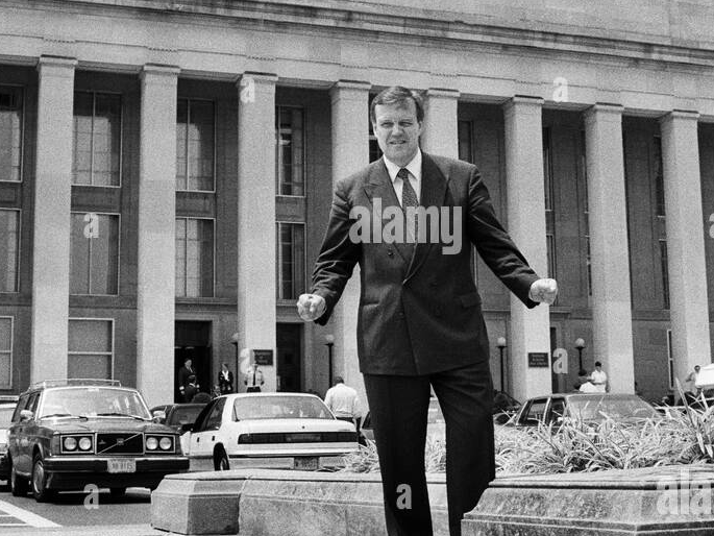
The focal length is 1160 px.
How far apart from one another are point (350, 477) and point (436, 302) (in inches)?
102

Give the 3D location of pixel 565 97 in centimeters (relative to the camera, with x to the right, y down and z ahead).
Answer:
(730, -596, 4039)

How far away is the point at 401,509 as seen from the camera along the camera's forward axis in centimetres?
481

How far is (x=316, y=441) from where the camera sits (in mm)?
17932

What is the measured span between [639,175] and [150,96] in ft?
61.7

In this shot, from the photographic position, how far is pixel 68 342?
37.3 metres

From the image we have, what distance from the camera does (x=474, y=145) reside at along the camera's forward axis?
42728 mm

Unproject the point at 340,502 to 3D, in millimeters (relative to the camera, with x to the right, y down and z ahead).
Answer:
(-95, 1354, 6716)

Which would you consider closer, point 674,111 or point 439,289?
point 439,289

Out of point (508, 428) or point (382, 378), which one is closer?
point (382, 378)

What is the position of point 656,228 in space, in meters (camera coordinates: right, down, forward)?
(11.46, -1.50, 44.07)

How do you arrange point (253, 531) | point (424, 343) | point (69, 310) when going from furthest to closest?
point (69, 310), point (253, 531), point (424, 343)

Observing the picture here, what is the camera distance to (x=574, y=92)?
40567 millimetres

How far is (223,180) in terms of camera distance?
4040 centimetres

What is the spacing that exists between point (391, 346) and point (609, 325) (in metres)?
35.5

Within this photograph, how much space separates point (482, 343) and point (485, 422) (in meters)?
0.35

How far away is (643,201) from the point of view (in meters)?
44.0

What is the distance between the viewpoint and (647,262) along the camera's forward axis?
43.8m

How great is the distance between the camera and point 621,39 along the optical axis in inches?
1606

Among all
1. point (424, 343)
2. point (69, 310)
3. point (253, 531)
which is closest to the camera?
point (424, 343)

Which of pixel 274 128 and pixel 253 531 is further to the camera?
pixel 274 128

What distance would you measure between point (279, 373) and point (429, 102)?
1077cm

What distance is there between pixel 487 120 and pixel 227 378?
14859mm
